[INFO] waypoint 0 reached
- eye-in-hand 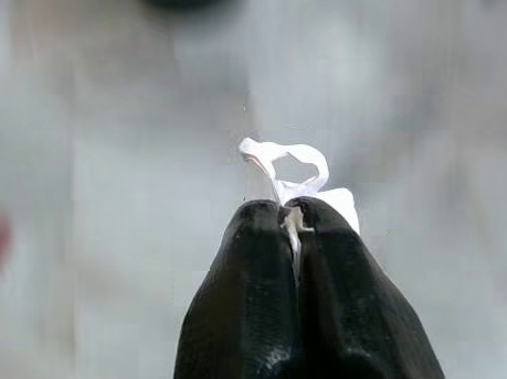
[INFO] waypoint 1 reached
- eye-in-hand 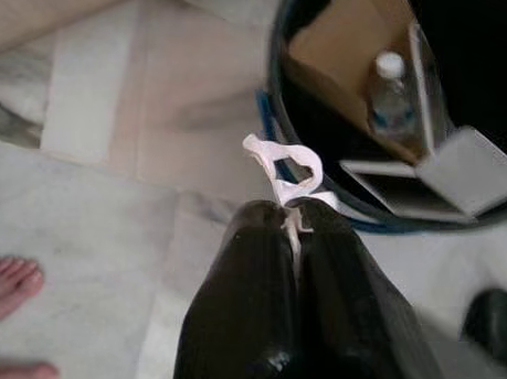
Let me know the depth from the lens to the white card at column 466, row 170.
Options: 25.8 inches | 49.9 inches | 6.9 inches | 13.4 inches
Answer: 13.4 inches
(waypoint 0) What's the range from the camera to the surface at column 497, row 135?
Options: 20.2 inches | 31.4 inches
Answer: 31.4 inches
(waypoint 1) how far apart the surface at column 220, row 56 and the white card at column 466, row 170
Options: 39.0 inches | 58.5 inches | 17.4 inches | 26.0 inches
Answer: 17.4 inches
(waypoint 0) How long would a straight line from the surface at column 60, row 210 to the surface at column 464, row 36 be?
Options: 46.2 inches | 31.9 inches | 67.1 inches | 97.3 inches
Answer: 31.9 inches
